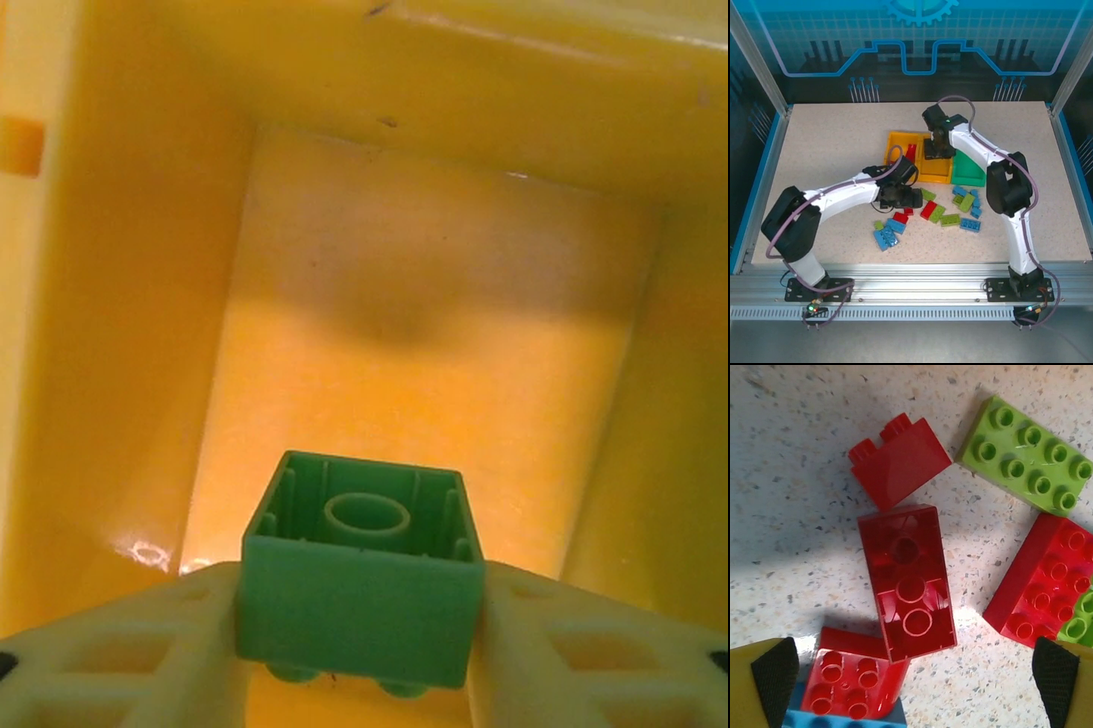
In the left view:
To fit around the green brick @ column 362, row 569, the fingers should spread 0.03 m.
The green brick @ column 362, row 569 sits 0.08 m from the camera.
